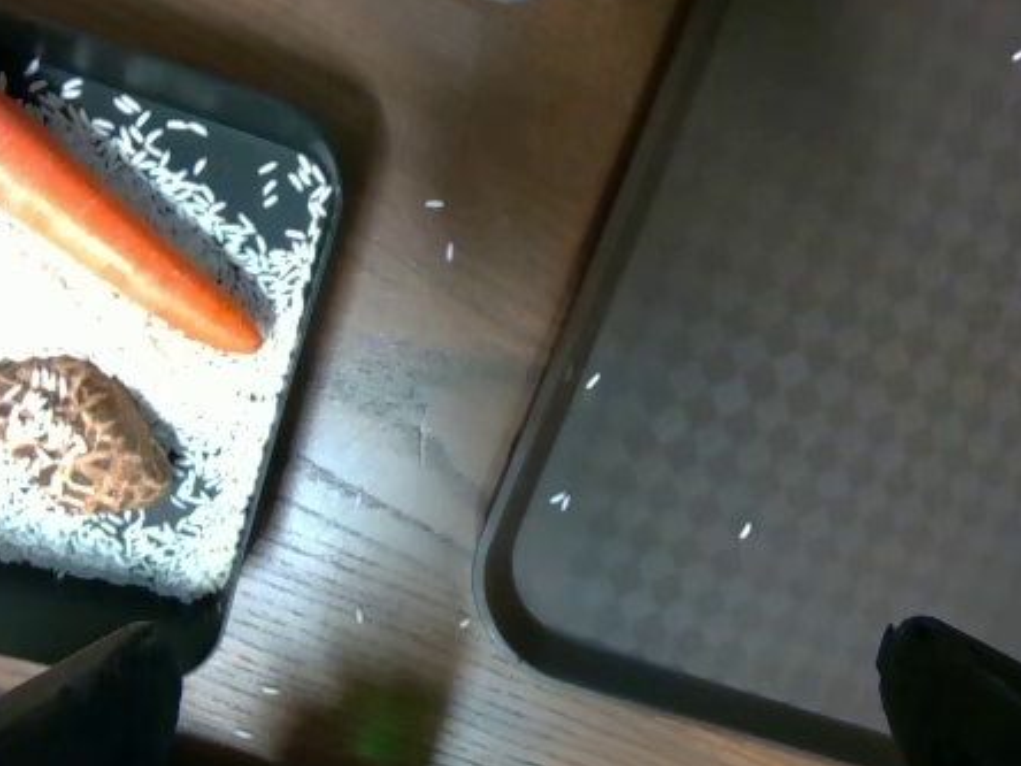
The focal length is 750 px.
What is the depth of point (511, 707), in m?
0.298
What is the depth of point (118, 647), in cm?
8.3
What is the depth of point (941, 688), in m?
0.084
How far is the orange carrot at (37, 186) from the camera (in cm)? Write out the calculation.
Actual size ≈ 2.4 cm
Opposite edges: (17, 216), (62, 150)
Size in pixels = √((62 - 17)² + (216 - 150)²) = 80 px
Distance = focal length × actual size / size in pixels = 750 × 2.4 / 80 = 22.5 cm
